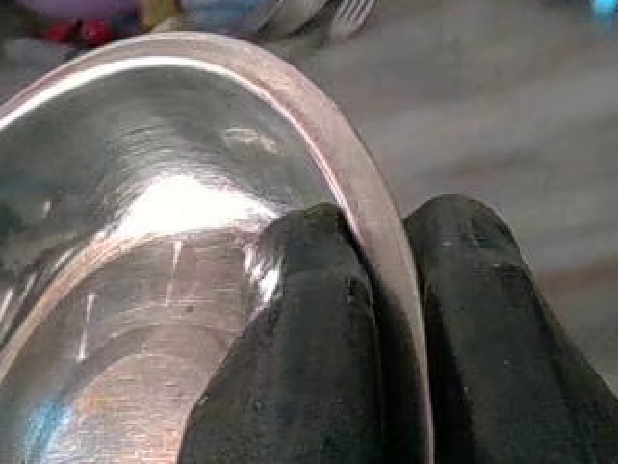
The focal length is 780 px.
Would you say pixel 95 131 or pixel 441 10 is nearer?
pixel 95 131

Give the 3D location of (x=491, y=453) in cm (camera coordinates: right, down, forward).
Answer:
(1.4, 1.7, 6.2)

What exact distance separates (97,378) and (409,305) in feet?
0.332

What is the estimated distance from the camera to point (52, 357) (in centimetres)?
17.0

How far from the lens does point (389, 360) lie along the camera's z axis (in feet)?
0.253

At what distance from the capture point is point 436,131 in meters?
0.303

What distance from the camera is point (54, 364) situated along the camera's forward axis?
16.9 centimetres

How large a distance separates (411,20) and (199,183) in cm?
29.3

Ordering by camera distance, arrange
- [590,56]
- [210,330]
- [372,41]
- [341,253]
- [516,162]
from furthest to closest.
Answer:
[372,41], [590,56], [516,162], [210,330], [341,253]

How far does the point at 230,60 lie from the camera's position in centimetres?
12.2

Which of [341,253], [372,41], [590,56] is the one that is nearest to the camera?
[341,253]

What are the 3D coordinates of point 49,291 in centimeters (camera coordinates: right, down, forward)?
(-5.8, 1.3, 17.4)

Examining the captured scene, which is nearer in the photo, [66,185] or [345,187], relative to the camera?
[345,187]

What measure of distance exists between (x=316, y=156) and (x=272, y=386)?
0.042m

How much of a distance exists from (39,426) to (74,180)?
52 millimetres

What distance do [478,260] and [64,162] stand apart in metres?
0.106

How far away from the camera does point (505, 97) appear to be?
12.50 inches

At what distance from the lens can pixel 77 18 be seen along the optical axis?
1.561 ft

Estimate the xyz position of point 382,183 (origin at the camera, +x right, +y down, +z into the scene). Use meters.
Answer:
(0.009, -0.006, 0.093)

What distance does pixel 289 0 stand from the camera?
17.88 inches

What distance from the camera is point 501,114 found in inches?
12.07

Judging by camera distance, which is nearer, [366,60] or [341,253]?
[341,253]

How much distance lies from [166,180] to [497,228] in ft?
0.279
